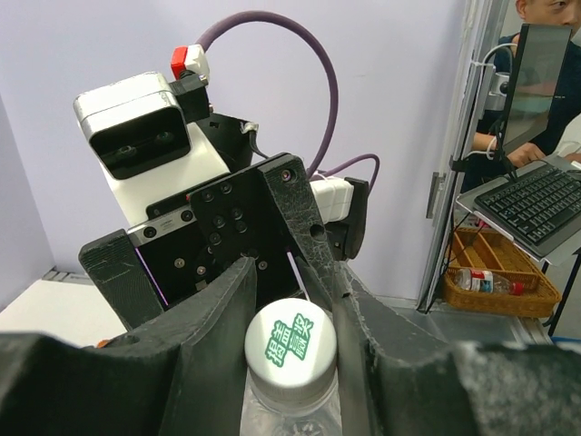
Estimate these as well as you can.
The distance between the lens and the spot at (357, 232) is 57.8 cm.
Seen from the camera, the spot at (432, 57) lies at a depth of 79.9 cm.
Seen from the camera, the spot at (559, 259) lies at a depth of 60.0 cm.
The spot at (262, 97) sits 86.5 cm from the camera.
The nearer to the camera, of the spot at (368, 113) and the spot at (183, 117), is the spot at (183, 117).
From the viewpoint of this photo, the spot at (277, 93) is 85.7 cm away.
